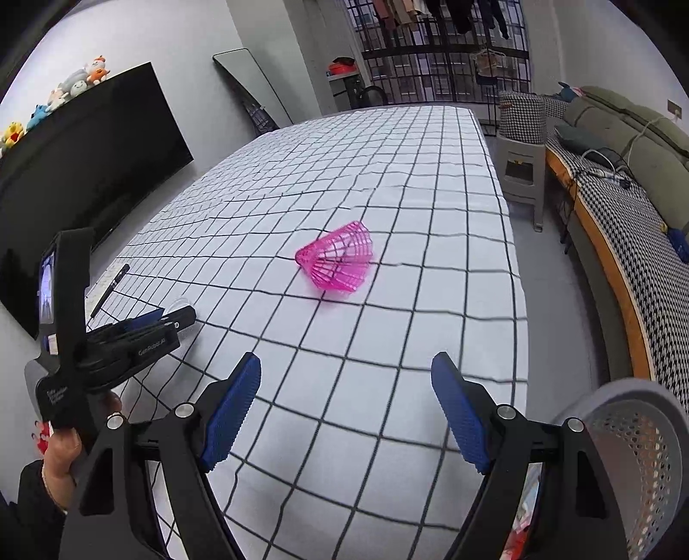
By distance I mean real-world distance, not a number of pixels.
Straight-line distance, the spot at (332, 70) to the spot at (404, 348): 136 inches.
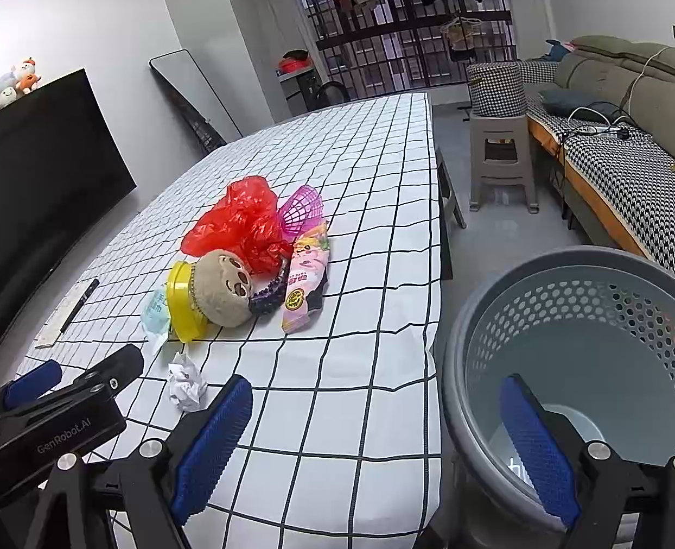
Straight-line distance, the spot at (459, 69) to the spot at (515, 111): 99 inches.
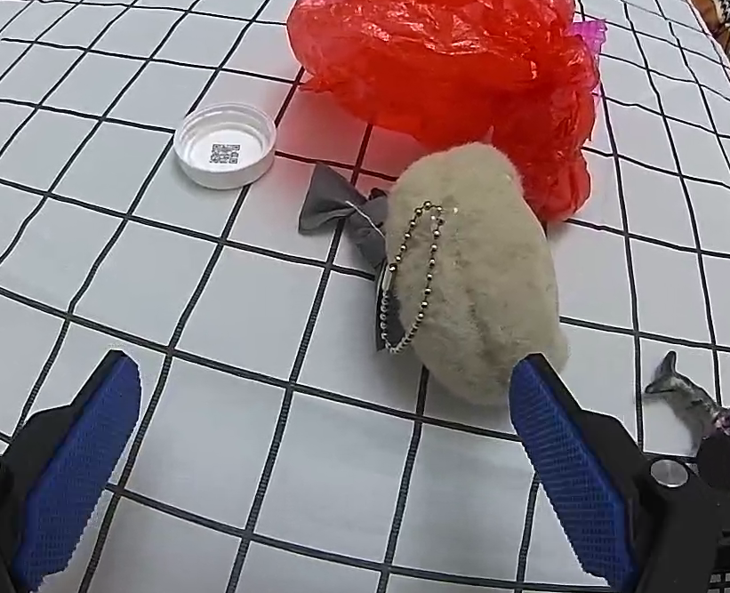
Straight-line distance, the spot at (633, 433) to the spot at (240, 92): 8 inches.
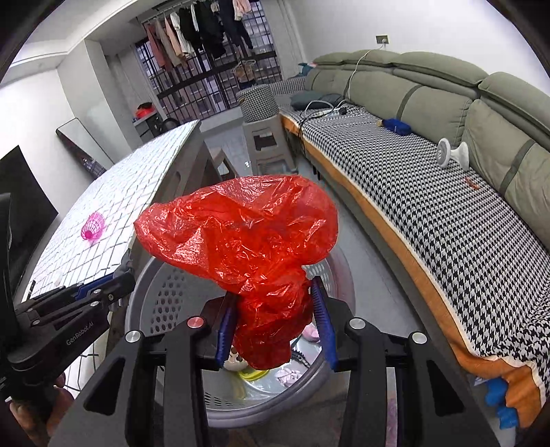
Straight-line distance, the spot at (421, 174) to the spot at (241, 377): 33 inches.
